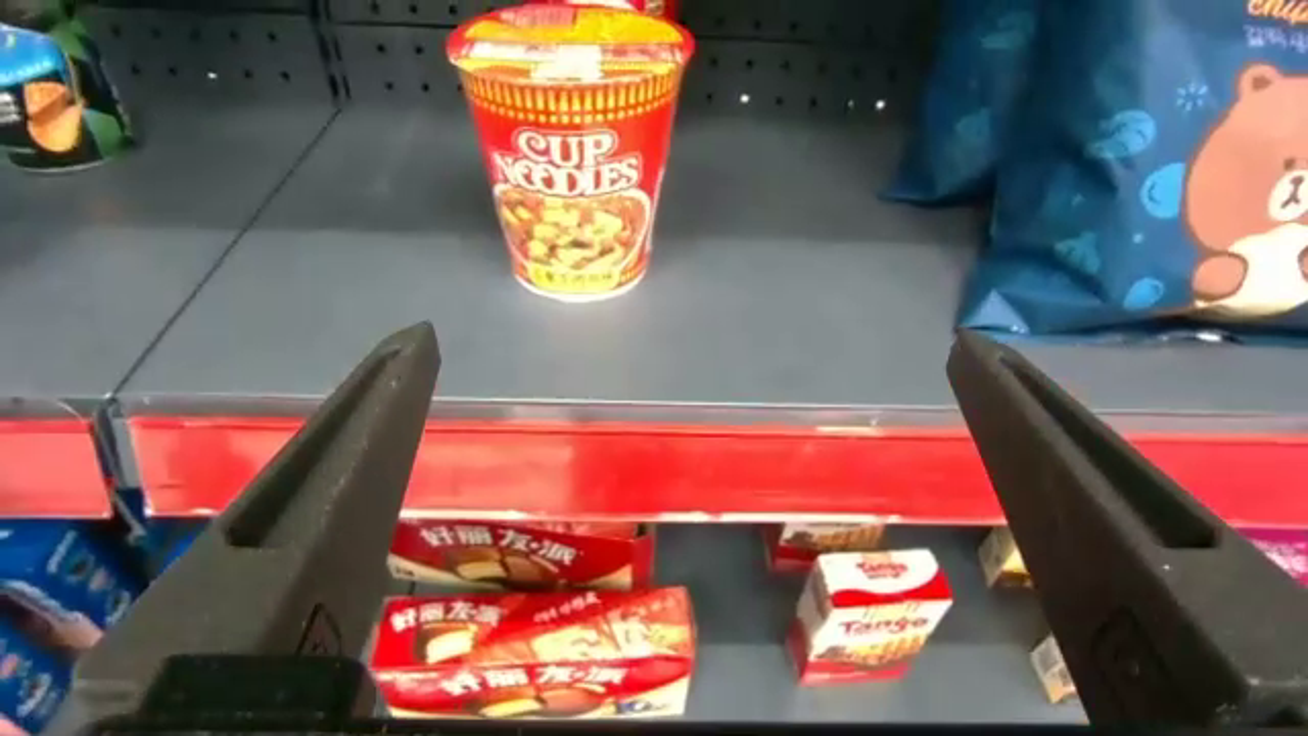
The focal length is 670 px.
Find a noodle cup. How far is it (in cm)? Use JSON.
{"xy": [573, 152], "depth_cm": 24.7}
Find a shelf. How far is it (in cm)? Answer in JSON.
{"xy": [820, 287], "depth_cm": 31.8}
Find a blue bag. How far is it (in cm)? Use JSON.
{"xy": [1145, 166], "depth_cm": 24.7}
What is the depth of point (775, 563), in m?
0.661
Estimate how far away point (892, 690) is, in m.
0.591
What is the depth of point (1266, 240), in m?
0.251
